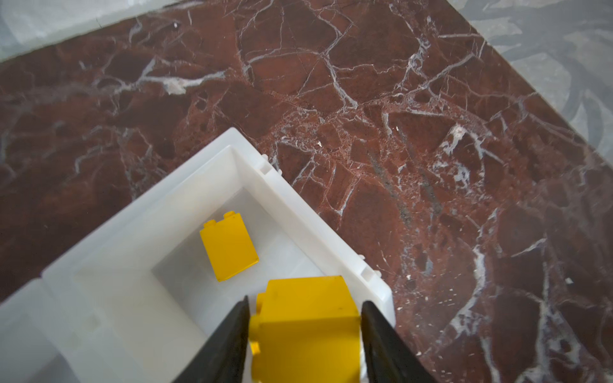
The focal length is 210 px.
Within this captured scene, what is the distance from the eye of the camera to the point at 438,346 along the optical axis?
20.2 centimetres

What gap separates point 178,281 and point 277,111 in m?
0.182

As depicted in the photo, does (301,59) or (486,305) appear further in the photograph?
(301,59)

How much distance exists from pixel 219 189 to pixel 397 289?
0.613ft

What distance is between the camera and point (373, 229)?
0.224 m

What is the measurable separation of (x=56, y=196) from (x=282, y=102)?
222 mm

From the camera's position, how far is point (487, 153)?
0.913ft

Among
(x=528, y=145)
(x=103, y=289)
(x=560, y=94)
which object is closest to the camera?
(x=103, y=289)

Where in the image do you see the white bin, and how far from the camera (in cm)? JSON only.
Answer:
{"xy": [285, 199], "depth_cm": 13.6}

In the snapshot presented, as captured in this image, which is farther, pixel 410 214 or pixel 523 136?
pixel 523 136

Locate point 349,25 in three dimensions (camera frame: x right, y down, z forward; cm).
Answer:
(6.2, -21.7, 30.4)

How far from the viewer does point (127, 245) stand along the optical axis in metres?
0.123

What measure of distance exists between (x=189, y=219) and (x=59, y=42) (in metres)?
0.242

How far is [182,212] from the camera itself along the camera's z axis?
150 mm

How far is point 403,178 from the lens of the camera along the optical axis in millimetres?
247

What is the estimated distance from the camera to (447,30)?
33.7 cm

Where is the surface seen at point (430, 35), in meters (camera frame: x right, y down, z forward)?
(0.190, -0.219, 0.326)

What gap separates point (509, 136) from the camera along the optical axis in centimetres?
29.3
